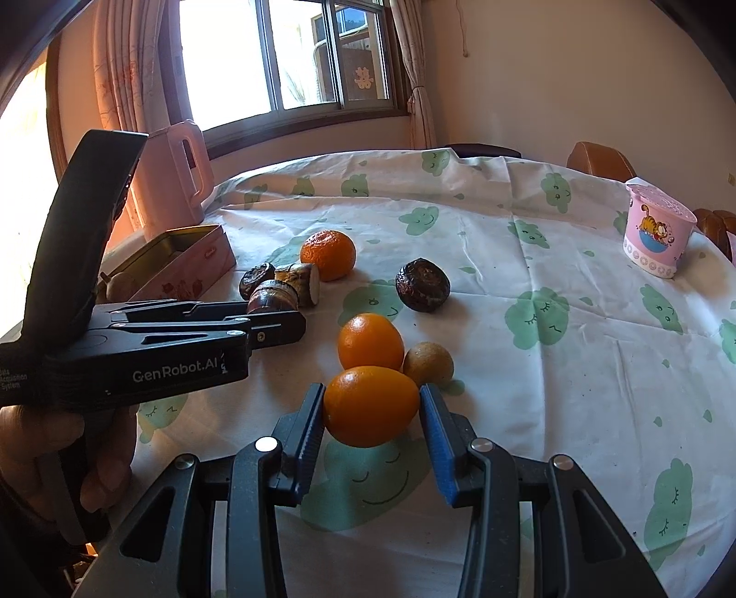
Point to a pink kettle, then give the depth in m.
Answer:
(172, 179), 0.369 m

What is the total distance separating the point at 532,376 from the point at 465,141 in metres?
2.56

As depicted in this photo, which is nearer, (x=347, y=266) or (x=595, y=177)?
(x=347, y=266)

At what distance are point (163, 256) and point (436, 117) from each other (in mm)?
2548

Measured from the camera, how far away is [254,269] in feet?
0.73

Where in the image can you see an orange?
(370, 405)

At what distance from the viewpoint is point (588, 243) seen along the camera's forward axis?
0.25 meters

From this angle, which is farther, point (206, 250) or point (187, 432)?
point (206, 250)

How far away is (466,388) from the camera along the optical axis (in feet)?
0.46

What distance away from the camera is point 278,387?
155mm

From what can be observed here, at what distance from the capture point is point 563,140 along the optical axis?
59.15 inches

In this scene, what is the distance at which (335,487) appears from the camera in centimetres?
10.8

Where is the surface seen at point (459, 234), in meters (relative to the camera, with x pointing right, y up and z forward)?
(0.090, 0.083, 0.268)

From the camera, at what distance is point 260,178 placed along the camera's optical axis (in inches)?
17.25

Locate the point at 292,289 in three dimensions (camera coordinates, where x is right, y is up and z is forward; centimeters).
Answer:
(-5.3, 1.8, 18.4)

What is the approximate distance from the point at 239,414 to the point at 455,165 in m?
0.38

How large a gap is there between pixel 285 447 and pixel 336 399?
3.0 cm

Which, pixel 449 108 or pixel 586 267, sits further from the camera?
pixel 449 108

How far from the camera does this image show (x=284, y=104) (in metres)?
1.19
